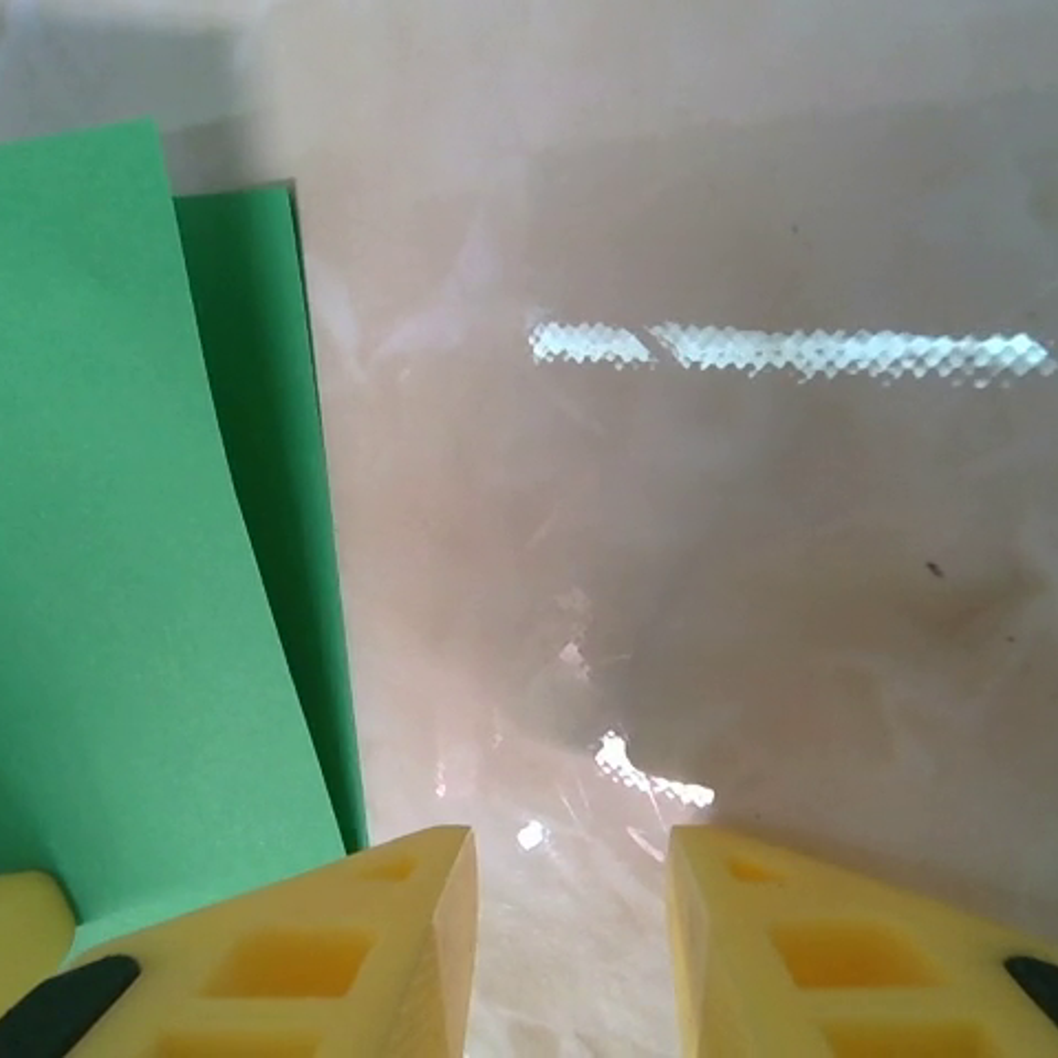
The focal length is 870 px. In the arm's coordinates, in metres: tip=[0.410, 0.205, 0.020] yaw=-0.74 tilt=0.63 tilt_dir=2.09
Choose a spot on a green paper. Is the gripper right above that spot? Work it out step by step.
Green paper: at (51, 508)
Where the gripper would land: (627, 817)
Offset right in the picture ≈ -0.081 m
Offset up in the picture ≈ 0.031 m
Picture right, in the arm's axes = (cos(yaw), sin(yaw)) = (cos(-0.74), sin(-0.74)) = (0.738, -0.674)
Picture up, in the arm's axes = (-sin(yaw), cos(yaw)) = (0.674, 0.738)
Move = offset right × picture right + offset up × picture up = -0.081 × (0.738, -0.674) + 0.031 × (0.674, 0.738) = (-0.039, 0.077) m
New position = tip + move = (0.410, 0.205) + (-0.039, 0.077) = (0.371, 0.282) m
Length of the move = √((-0.039)² + 0.077²) = 0.086 m
Lined up (within 0.02 m)? 0.086 ≥ 0.02, so no
